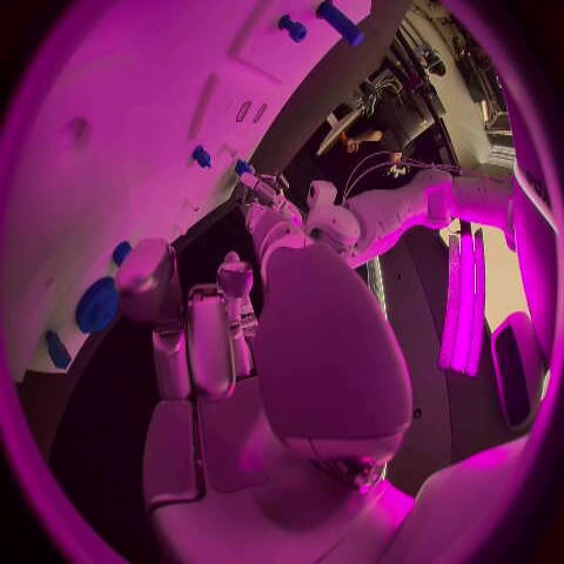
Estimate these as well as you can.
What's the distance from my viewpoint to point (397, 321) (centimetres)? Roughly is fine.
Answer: 153 centimetres.
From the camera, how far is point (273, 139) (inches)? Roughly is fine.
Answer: 11 inches.
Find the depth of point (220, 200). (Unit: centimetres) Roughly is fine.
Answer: 31 centimetres.
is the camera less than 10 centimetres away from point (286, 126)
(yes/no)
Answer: No.
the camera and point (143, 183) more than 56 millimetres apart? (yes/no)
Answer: Yes.
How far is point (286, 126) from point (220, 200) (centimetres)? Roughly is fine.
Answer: 19 centimetres.
